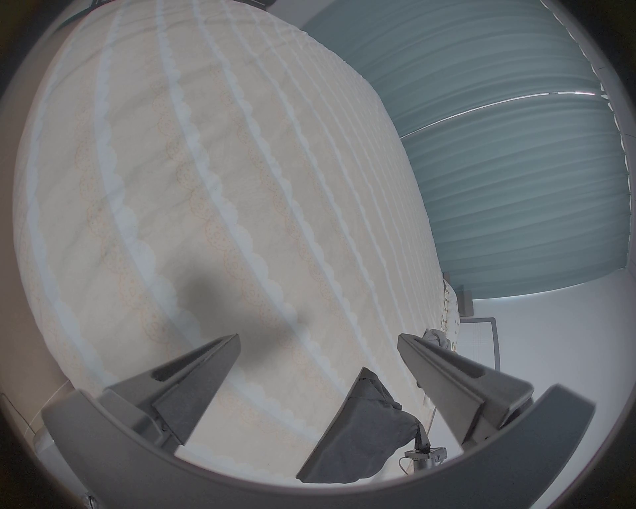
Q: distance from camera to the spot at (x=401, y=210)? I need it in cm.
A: The camera is 52.8 centimetres from the spot at (x=401, y=210).
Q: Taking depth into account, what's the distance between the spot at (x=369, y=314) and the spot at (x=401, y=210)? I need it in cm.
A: Straight line: 40.0 centimetres.
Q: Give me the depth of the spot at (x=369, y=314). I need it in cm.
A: About 28.1 centimetres from the camera.
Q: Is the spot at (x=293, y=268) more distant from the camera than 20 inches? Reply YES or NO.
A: NO
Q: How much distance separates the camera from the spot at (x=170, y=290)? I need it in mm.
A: Estimated at 97 millimetres.
